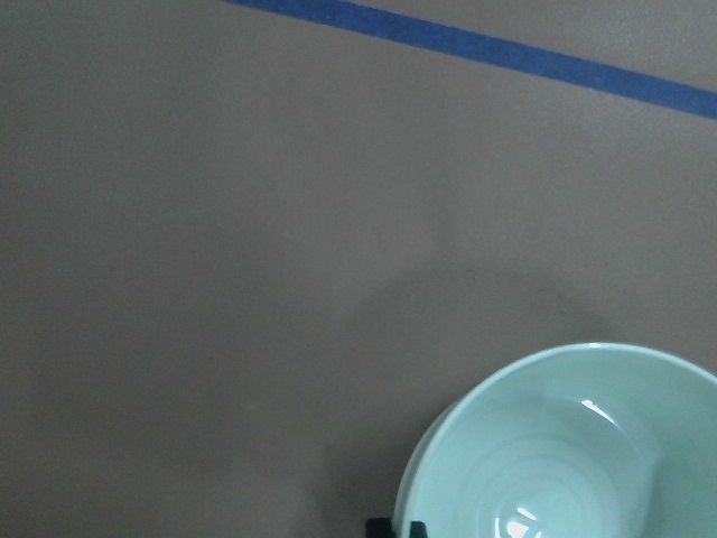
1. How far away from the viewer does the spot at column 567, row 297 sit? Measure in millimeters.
179
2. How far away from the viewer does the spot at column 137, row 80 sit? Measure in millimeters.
177
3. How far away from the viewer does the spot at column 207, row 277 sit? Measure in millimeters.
174
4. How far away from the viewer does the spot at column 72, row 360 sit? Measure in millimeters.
171
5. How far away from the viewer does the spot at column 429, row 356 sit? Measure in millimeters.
176
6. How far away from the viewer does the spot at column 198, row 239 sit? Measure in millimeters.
175
